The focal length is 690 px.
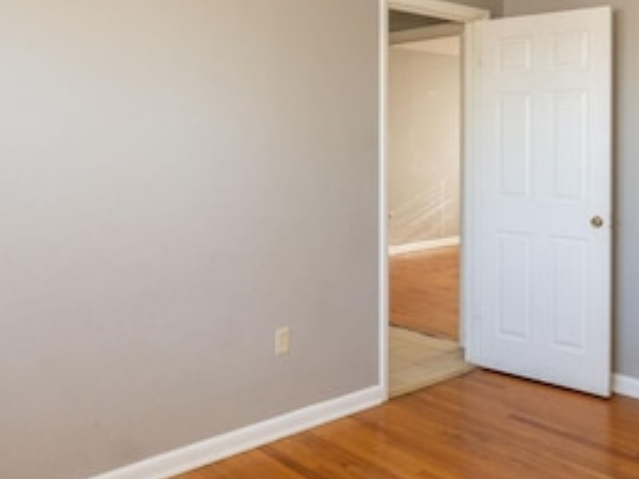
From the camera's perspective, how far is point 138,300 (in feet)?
8.95

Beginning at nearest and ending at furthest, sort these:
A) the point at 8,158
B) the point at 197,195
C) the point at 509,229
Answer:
the point at 8,158
the point at 197,195
the point at 509,229

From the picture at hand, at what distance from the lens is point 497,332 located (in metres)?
3.90

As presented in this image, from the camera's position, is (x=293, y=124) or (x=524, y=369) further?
(x=524, y=369)

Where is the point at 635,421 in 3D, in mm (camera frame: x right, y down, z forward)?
(1485, 834, 3271)

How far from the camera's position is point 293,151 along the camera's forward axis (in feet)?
10.1

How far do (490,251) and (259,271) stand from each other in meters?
1.46

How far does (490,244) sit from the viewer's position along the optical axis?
3851 mm

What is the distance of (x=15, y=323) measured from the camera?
2467 millimetres

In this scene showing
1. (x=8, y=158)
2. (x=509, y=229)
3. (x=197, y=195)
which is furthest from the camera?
(x=509, y=229)

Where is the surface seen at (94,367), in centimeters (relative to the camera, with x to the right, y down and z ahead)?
(-80, 44, 266)

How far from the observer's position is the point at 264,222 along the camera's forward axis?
304 centimetres

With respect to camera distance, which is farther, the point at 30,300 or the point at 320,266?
the point at 320,266

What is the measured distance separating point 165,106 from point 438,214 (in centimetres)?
573

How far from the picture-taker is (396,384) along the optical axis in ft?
12.4

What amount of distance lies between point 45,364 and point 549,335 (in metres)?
2.44

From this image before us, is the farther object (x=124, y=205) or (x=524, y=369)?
(x=524, y=369)

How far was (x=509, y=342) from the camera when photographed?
385 cm

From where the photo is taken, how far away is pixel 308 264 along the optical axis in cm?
321

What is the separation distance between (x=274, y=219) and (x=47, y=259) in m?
0.95

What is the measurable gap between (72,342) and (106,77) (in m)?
0.96

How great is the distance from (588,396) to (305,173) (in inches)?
72.9

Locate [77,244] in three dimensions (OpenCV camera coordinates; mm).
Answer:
(-850, 2, 2547)
